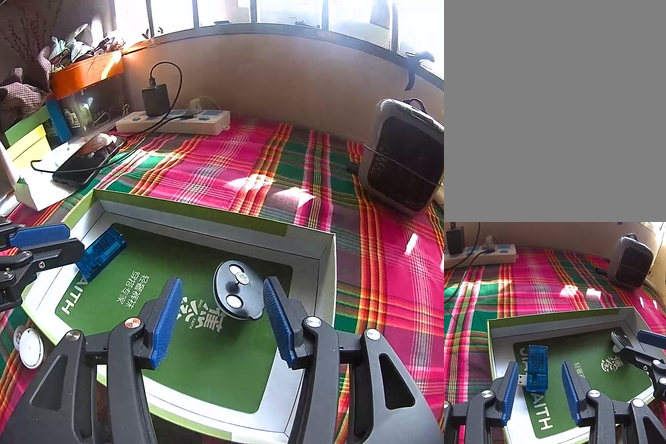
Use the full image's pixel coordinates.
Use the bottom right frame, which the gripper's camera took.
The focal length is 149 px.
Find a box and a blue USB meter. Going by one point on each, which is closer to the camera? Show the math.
Box: pixel (500, 331), depth: about 18.2 cm
Blue USB meter: pixel (536, 368), depth: about 15.5 cm
Depths: 15.5 < 18.2
Closer to the camera: blue USB meter
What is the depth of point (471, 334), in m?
0.186
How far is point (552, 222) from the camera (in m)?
0.378
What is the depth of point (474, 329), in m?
0.191
